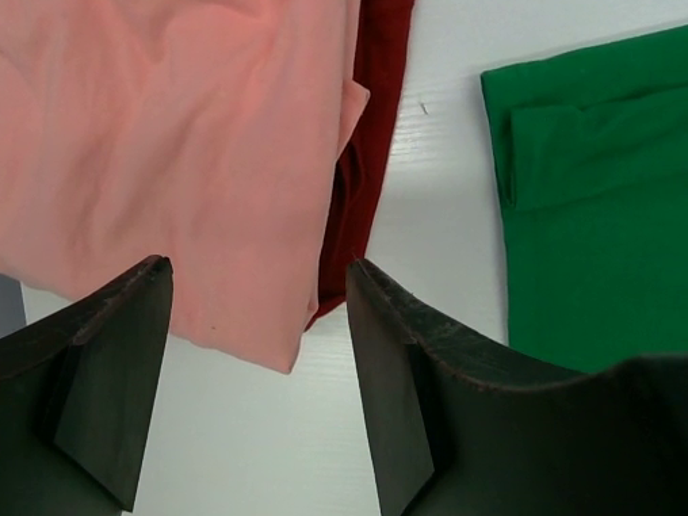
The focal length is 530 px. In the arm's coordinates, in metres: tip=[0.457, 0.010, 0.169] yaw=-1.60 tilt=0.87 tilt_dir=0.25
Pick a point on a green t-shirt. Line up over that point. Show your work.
Green t-shirt: at (599, 127)
Going straight down, the gripper lands at: (343, 222)
Gap right in the image: about 0.118 m
Gap up in the image: about 0.045 m
Image right, in the arm's axes = (cos(yaw), sin(yaw)) = (cos(-1.60), sin(-1.60)) = (-0.029, -1.000)
Image up, in the arm's axes = (-sin(yaw), cos(yaw)) = (1.000, -0.029)
Move = gap right * image right + gap up * image up = 0.118 * (-0.029, -1.000) + 0.045 * (1.000, -0.029) = (0.042, -0.119) m
New position = tip + move = (0.457, 0.010) + (0.042, -0.119) = (0.499, -0.109) m
Length of the move = sqrt(0.042^2 + (-0.119)^2) = 0.126 m
Lined up before the move (within 0.02 m)? 0.126 >= 0.02, so no
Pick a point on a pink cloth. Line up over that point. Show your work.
Pink cloth: at (138, 91)
Going straight down, the gripper lands at: (343, 222)
Gap right in the image: about -0.103 m
Gap up in the image: about 0.069 m
Image right, in the arm's axes = (cos(yaw), sin(yaw)) = (cos(-1.60), sin(-1.60)) = (-0.029, -1.000)
Image up, in the arm's axes = (-sin(yaw), cos(yaw)) = (1.000, -0.029)
Move = gap right * image right + gap up * image up = -0.103 * (-0.029, -1.000) + 0.069 * (1.000, -0.029) = (0.072, 0.101) m
New position = tip + move = (0.457, 0.010) + (0.072, 0.101) = (0.529, 0.111) m
Length of the move = sqrt(0.072^2 + 0.101^2) = 0.124 m
Lined up before the move (within 0.02 m)? 0.124 >= 0.02, so no
